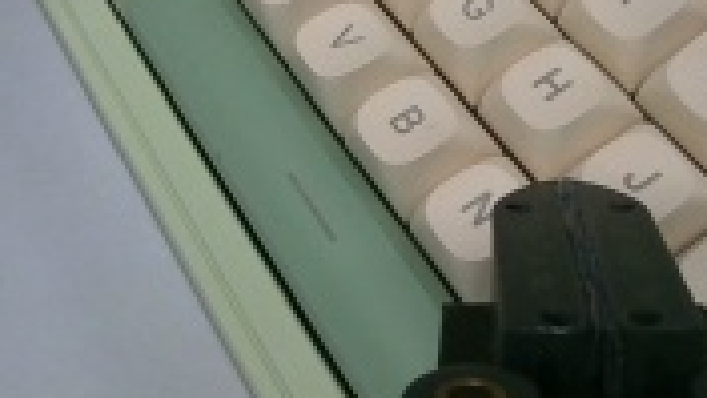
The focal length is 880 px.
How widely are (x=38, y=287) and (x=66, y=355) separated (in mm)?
16

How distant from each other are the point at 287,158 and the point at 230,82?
1.9cm

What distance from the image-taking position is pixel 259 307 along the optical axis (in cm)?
12.6

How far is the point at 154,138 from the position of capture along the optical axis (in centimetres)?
14.6

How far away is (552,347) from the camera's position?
6.9cm

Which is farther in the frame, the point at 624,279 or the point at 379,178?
the point at 379,178

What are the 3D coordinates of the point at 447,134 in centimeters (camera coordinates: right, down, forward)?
(1.4, -0.9, 12.3)

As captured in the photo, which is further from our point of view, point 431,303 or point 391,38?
point 391,38

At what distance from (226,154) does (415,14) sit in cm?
3.7

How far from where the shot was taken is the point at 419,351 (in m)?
0.111

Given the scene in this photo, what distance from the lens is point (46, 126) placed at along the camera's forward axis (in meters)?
0.186

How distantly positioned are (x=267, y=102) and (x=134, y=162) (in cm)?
2.6

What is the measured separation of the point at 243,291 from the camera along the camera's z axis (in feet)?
0.419

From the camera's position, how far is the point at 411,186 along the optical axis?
12.2 centimetres

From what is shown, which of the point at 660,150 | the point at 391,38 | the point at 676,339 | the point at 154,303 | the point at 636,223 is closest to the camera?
the point at 676,339

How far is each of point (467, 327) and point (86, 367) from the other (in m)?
0.093

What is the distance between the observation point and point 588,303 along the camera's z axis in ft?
0.234

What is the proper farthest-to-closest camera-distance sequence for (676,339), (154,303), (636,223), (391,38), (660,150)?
1. (154,303)
2. (391,38)
3. (660,150)
4. (636,223)
5. (676,339)

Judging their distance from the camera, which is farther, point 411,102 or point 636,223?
point 411,102

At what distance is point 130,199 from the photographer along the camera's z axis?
6.74 inches

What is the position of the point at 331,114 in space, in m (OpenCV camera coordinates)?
(-0.003, -0.013, 0.135)

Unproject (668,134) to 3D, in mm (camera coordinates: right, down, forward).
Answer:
(45, -9, 118)
